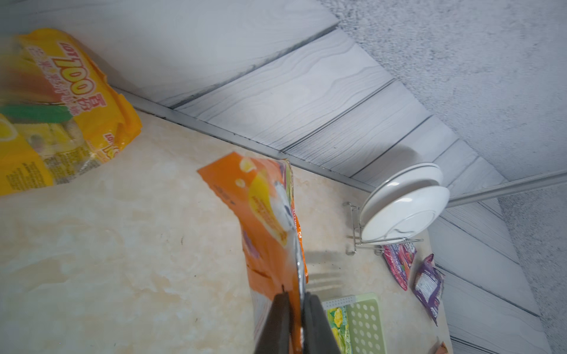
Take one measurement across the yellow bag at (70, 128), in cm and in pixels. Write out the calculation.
Physical size ≈ 16.6 cm
Edge pixels: (70, 37), (70, 180)
Size in the image = 180 - 37 = 143 px
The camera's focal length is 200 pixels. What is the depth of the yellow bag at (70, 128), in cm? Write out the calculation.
Distance from the camera = focal length · physical size / size in the image = 200 · 16.6 / 143 = 23.2 cm
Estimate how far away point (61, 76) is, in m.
0.23
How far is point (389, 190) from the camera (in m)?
0.38
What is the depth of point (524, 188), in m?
0.56
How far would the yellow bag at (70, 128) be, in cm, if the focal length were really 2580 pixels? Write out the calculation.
Distance from the camera = focal length · physical size / size in the image = 2580 · 16.6 / 143 = 299.5 cm
